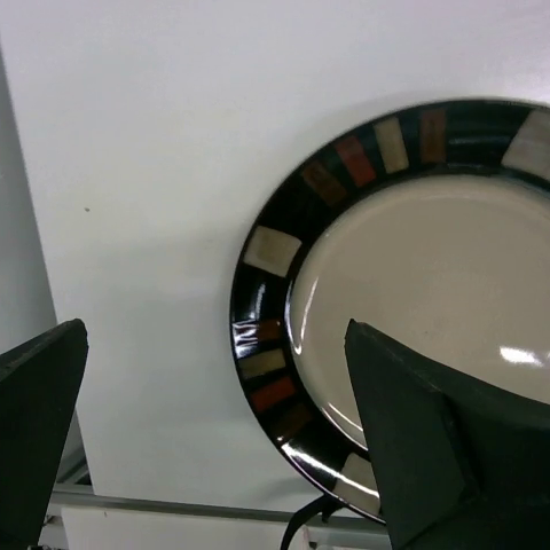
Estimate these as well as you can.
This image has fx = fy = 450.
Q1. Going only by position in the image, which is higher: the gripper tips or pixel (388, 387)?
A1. the gripper tips

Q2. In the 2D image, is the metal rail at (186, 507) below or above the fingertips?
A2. below

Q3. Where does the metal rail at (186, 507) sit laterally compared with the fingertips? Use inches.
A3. left 1.1

